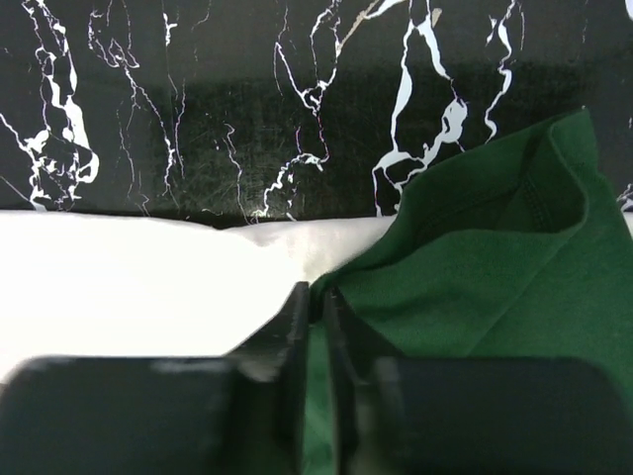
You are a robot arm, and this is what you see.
Distance between end-effector fingertips and the white cloth near <95, 286>?
1) 0.563 meters
2) 0.983 meters
3) 0.185 meters
4) 0.322 meters
3) 0.185 meters
does the gripper's pointing line pass within 0.045 meters of the green t-shirt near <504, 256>
1) Yes
2) No
2) No
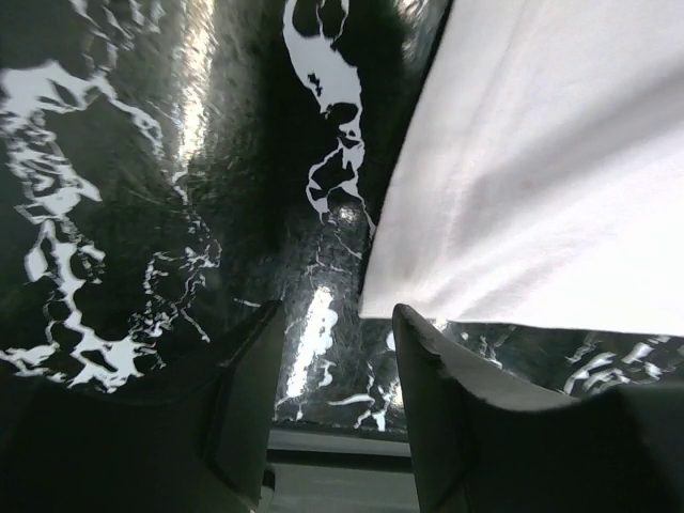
Distance between end-effector fingertips and the white cloth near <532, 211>?
1) 0.162 meters
2) 0.080 meters
2) 0.080 meters
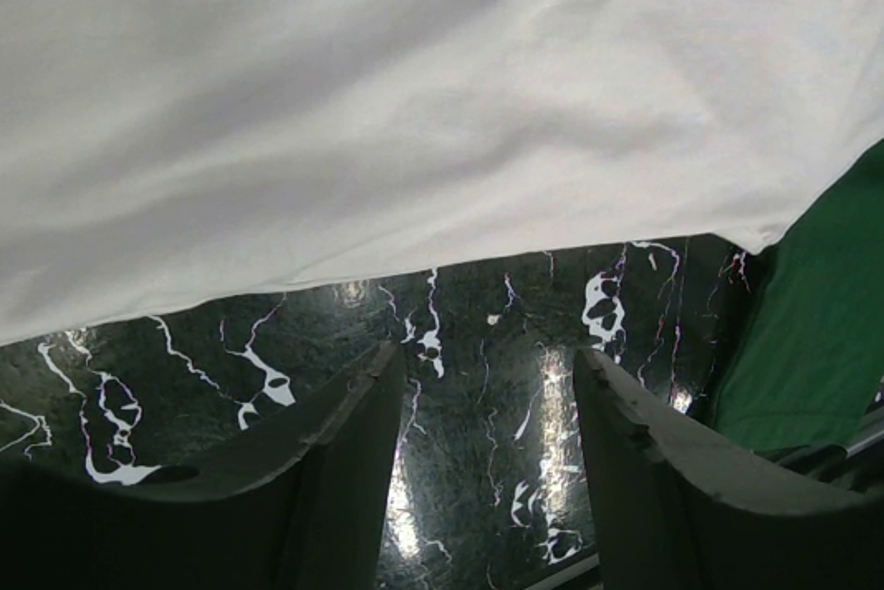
Distance between end-effector fingertips and the green cloth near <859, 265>?
1) 0.198 meters
2) 0.111 meters
3) 0.356 meters
4) 0.638 meters
3) 0.356 meters
